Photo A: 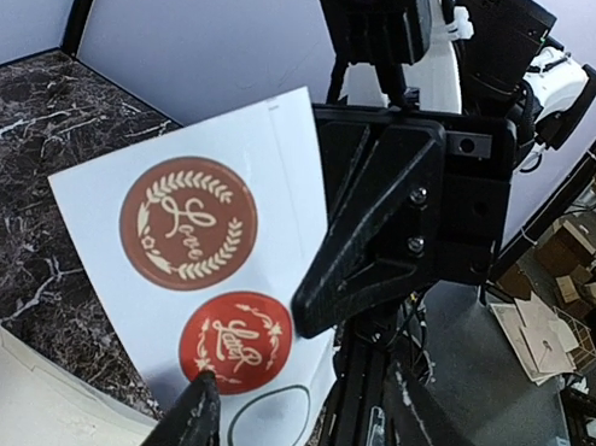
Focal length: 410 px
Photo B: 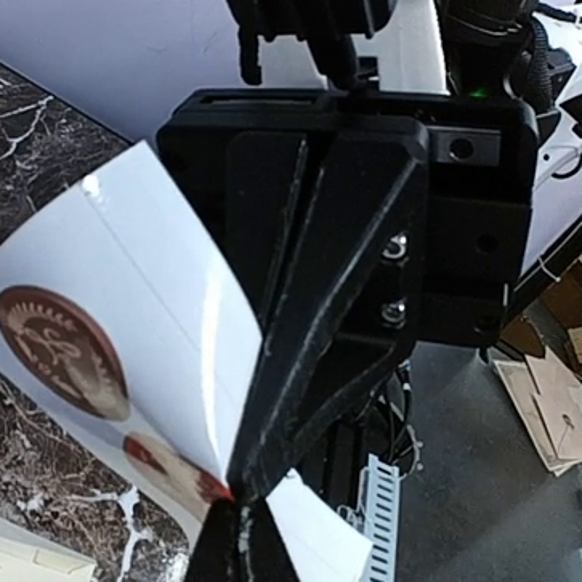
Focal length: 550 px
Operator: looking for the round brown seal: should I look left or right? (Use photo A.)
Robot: Left
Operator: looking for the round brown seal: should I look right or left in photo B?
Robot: Left
